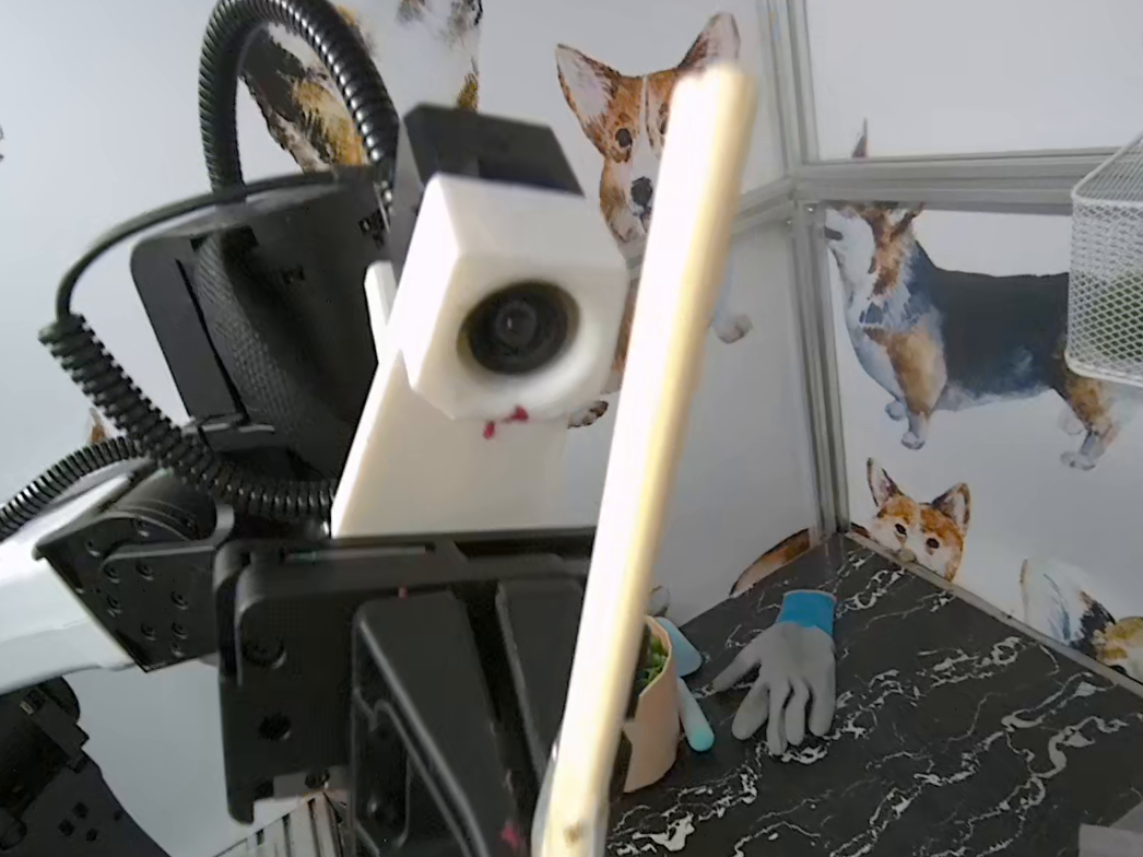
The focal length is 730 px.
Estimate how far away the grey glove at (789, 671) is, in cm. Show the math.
Physical size ~ 11.2 cm
Opposite edges: (753, 639), (832, 709)
Size in pixels = sqrt((832 - 753)**2 + (709 - 639)**2) = 106 px
Distance = focal length * physical size / size in pixels = 730 * 11.2 / 106 = 77.1 cm
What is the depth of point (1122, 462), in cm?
64.3
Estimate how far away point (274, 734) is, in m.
0.157
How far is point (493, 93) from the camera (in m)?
0.660
